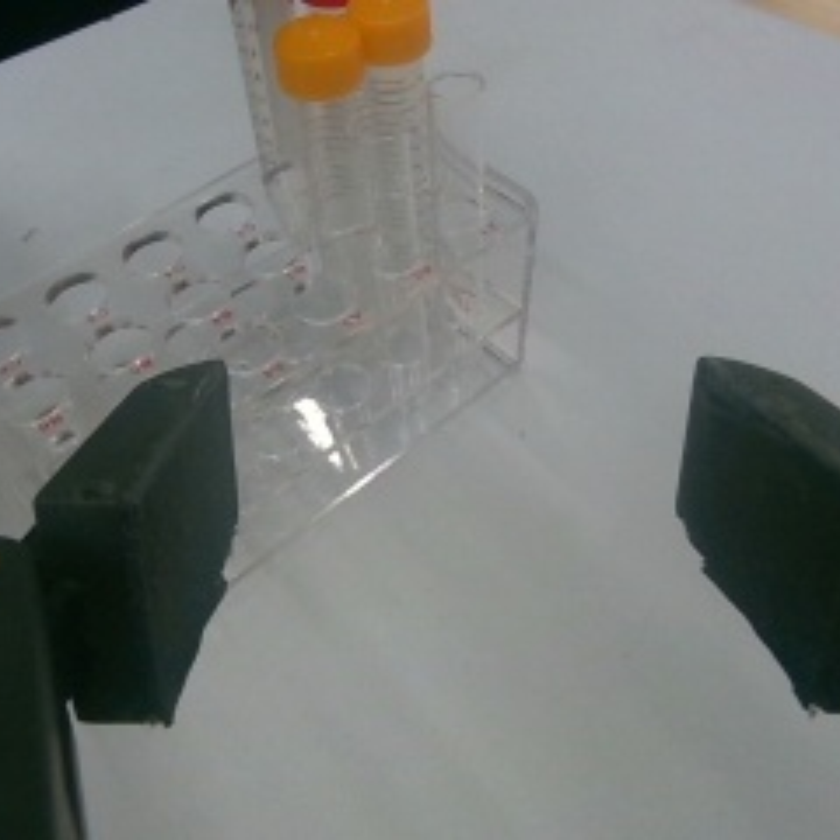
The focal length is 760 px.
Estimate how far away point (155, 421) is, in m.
0.086
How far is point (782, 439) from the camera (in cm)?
8.0
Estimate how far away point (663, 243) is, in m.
0.302
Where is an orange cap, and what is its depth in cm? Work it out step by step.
Pixel: (320, 54)
Edges: (278, 59), (362, 59)
Span in the image = 362 − 278 = 84 px
Physical span ≈ 1.9 cm
Depth = focal length × physical span / span in the image = 760 × 1.9 / 84 = 17.2 cm
